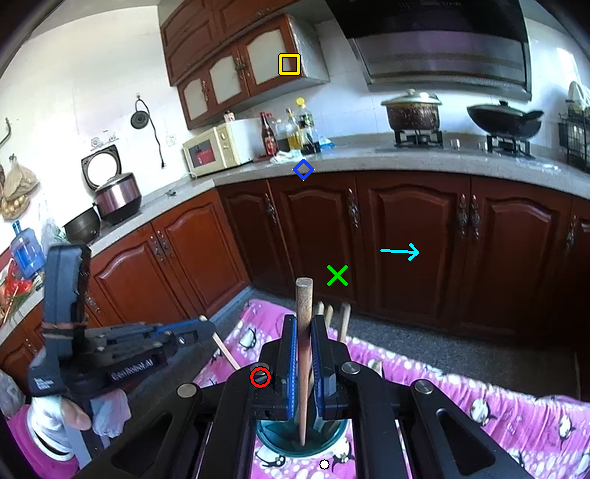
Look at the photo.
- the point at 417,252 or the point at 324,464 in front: The point at 324,464
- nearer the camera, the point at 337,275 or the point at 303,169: The point at 303,169
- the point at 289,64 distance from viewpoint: 944 mm
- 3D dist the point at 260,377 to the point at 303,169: 866 mm
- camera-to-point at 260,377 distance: 70 mm
